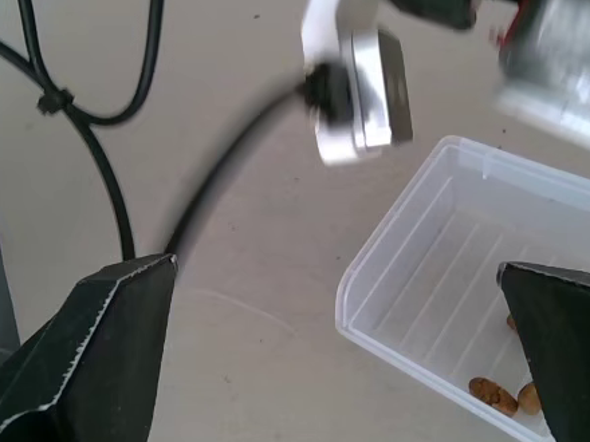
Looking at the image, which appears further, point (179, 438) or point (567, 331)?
point (179, 438)

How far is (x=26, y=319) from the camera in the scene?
30.5cm

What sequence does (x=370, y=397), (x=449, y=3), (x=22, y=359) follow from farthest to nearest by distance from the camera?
(x=370, y=397) → (x=449, y=3) → (x=22, y=359)

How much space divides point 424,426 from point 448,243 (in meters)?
0.09

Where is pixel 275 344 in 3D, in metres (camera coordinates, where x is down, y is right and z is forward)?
(0.063, -0.010, 0.268)

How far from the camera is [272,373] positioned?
260 mm

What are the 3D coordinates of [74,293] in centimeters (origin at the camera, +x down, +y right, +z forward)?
(1.0, -3.1, 7.3)

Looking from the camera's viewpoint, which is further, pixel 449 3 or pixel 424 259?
pixel 424 259

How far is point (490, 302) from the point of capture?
25.4cm

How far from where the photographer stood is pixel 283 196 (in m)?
0.31

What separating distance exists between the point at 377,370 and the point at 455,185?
0.10 meters

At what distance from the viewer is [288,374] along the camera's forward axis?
258 millimetres

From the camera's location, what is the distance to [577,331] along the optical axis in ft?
0.26

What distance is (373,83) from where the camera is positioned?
0.15 meters

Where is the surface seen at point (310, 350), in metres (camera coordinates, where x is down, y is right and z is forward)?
(0.064, 0.008, 0.263)

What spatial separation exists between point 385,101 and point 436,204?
12.7 centimetres

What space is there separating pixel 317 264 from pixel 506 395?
11.4cm

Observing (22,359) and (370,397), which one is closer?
(22,359)

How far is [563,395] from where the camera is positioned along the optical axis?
0.08 metres

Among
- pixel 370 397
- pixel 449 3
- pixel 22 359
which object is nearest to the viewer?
pixel 22 359

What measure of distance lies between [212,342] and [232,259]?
0.05m

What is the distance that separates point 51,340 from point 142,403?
0.88 inches

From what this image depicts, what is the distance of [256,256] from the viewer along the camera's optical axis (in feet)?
0.98
